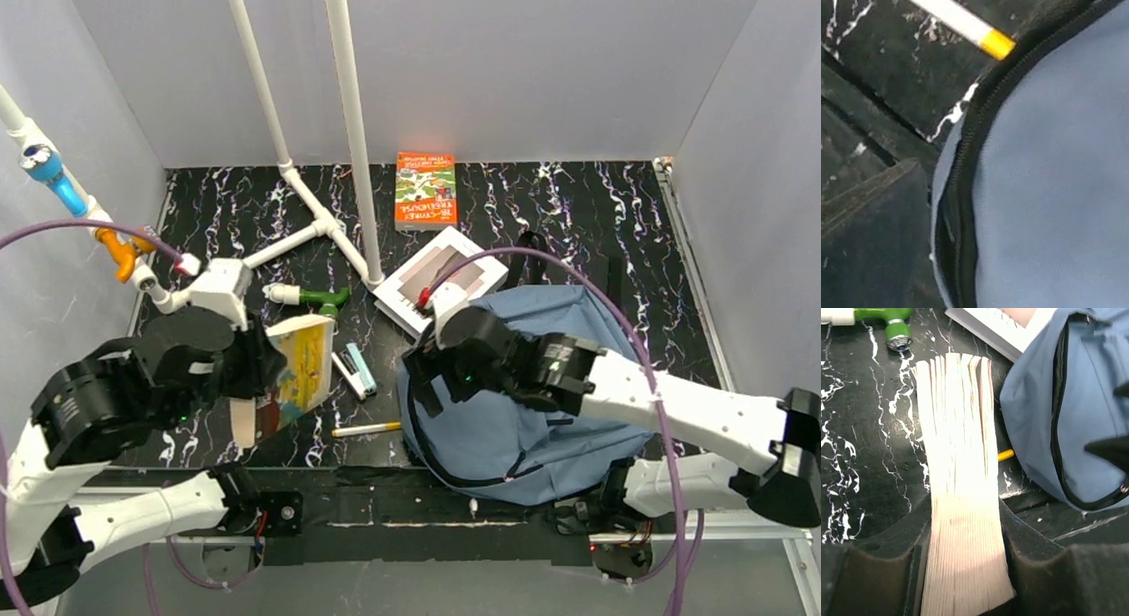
The distance between the lens and point x=844, y=92 is 14.1 inches.
The distance between the lens and point x=1063, y=73 is 7.8 inches.
The distance between the lens and point x=823, y=0 is 13.8 inches.
The distance between the lens and point x=1088, y=90 is 8.0 inches.
The distance between the lens and point x=989, y=126 is 8.3 inches.
The distance between the lens and point x=1079, y=175 is 8.8 inches.
In camera coordinates, point x=1089, y=160 has a depth of 8.7 inches.
As the crow flies, point x=1089, y=160 to point x=989, y=126 is 1.7 inches.
